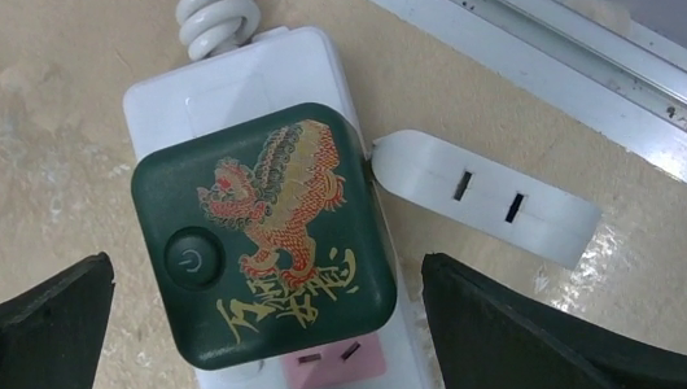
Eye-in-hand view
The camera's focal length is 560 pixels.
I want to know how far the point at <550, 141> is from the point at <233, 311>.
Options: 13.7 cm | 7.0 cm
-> 13.7 cm
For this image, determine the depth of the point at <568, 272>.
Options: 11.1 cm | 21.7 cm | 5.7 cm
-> 21.7 cm
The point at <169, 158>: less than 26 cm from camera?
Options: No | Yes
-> Yes
